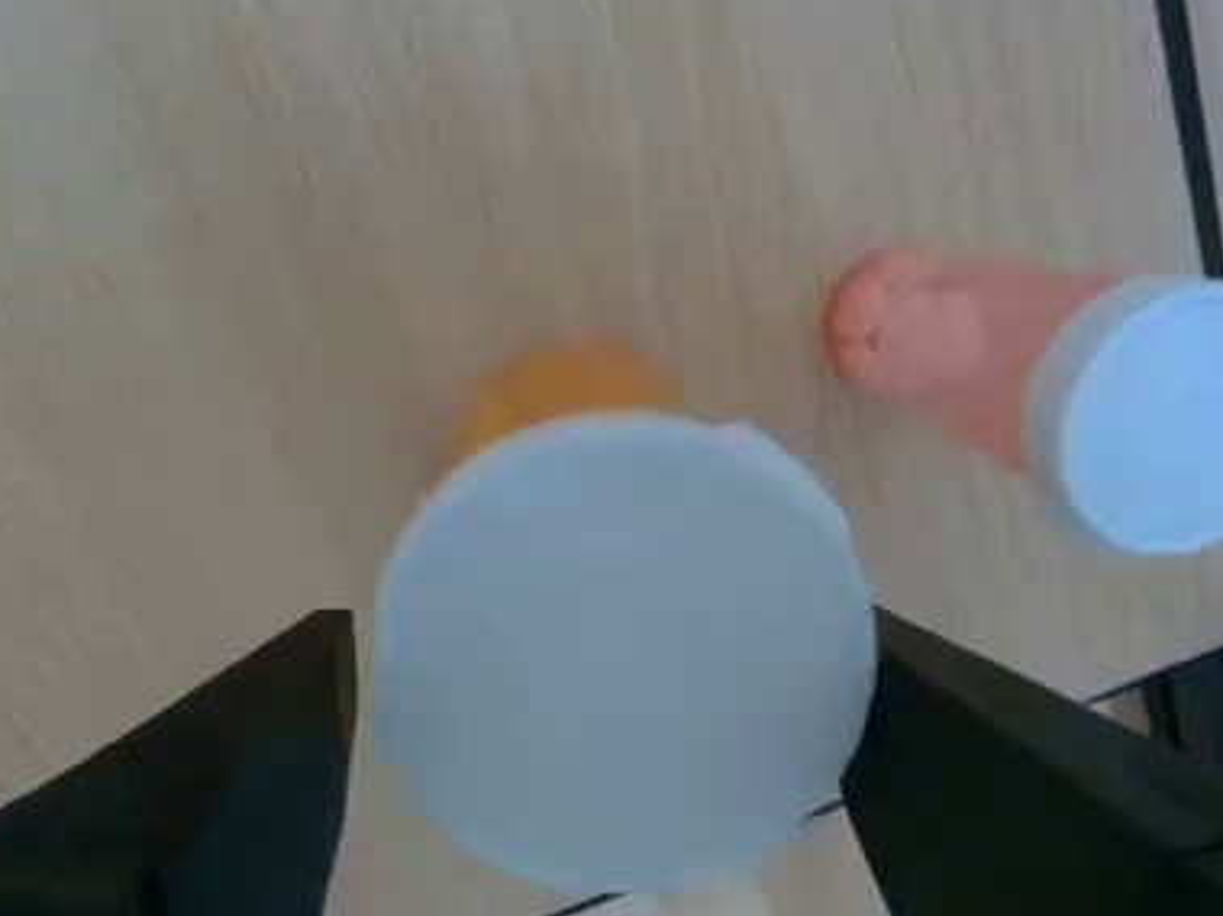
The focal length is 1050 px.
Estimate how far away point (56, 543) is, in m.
0.162
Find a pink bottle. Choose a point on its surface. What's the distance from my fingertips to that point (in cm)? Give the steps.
Where the fingertips would meet: pixel (570, 649), depth: about 10.9 cm
Pink bottle: pixel (1127, 385), depth: about 9.7 cm
Ahead = object depth - fingertip depth = 9.7 - 10.9 = -1.2 cm
Right of the fingertips: about 5.1 cm
Down from the fingertips: about -2.6 cm
Straight-line distance = sqrt(ahead^2 + right^2 + down^2) = sqrt((-1.2)^2 + 5.1^2 + (-2.6)^2) = 5.8 cm
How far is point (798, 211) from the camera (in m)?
0.160
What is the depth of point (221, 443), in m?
0.161
